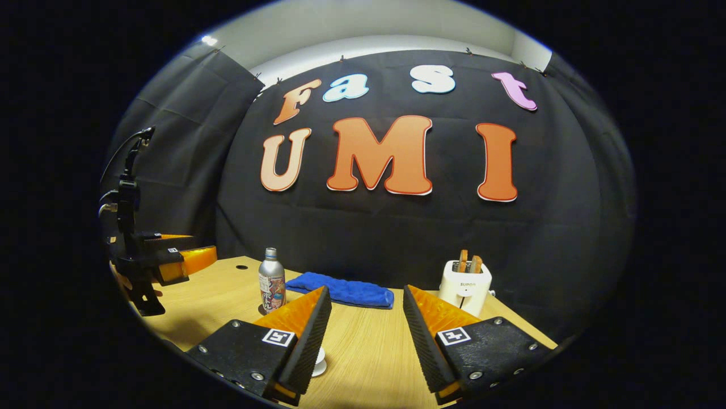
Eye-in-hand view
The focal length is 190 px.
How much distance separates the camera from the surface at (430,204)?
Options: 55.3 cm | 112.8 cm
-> 55.3 cm
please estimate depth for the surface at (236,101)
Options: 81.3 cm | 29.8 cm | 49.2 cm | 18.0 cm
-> 81.3 cm
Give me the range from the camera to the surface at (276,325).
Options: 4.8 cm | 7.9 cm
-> 7.9 cm
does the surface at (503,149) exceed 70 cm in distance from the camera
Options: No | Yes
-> No
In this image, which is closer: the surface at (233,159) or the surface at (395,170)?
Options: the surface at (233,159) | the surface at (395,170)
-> the surface at (395,170)
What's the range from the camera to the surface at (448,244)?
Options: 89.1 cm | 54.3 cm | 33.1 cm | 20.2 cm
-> 54.3 cm
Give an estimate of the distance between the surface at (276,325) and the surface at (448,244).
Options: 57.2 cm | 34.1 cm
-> 57.2 cm
